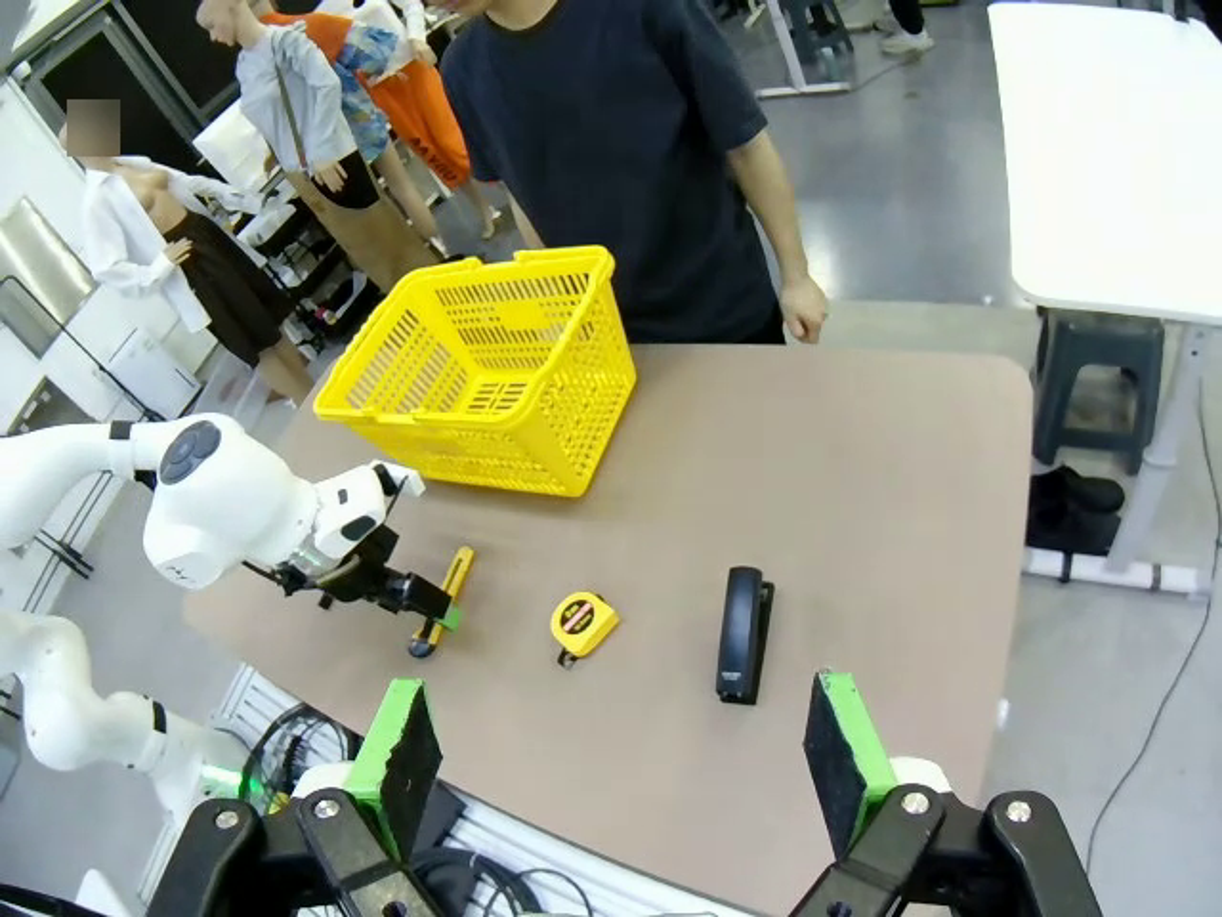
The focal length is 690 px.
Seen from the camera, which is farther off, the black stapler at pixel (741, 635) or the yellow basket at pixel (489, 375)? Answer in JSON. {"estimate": "yellow basket"}
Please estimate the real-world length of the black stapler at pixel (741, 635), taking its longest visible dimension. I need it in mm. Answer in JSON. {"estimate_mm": 120}
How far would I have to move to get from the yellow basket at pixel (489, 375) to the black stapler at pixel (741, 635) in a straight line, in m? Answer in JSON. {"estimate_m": 0.589}
